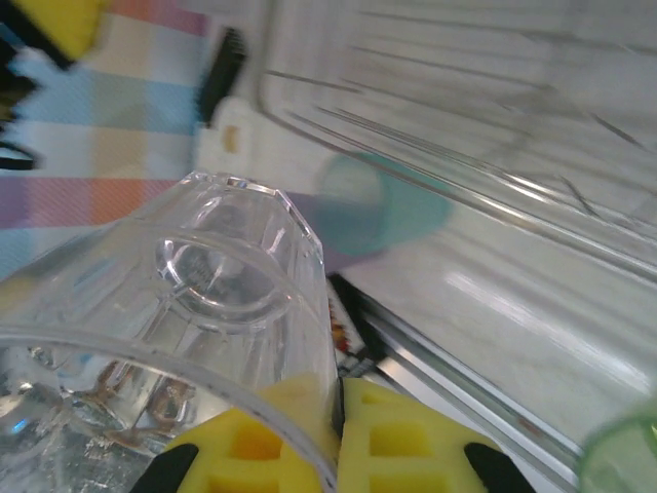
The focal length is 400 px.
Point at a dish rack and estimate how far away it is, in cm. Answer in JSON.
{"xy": [518, 103], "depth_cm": 29.4}
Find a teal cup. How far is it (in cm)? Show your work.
Position in the image: (371, 211)
Endpoints: (360, 254), (393, 176)
Size in pixels = √((393 - 360)² + (254 - 176)²) = 85 px
Real size ≈ 6.0 cm
Distance from the camera = focal length · real size / size in pixels = 400 · 6.0 / 85 = 28.2 cm
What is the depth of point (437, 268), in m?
0.359
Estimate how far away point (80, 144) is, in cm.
65.5
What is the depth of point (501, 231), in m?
0.312
